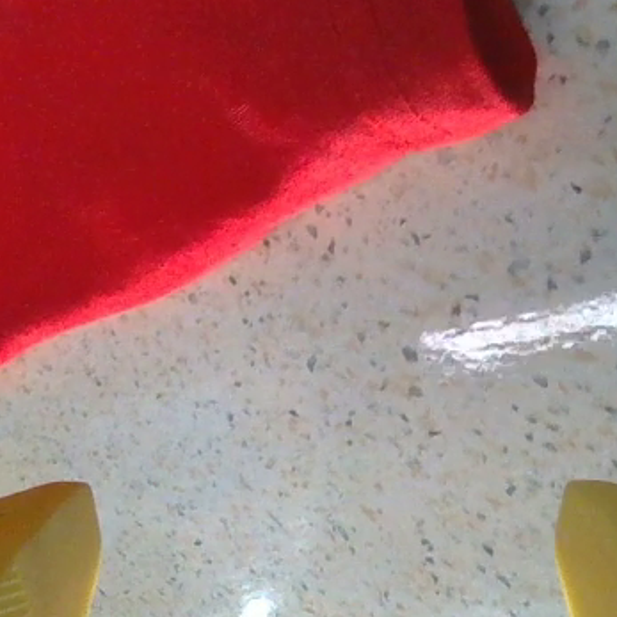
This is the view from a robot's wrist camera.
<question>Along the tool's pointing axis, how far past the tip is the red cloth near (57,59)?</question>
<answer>Roughly 3.6 inches ahead of the tips.</answer>
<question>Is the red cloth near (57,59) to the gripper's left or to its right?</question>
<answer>Confirmed: left.</answer>
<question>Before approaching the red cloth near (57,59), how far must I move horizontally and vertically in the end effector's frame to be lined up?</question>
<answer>The gripper should go 2.4 inches left and 1.7 inches up.</answer>
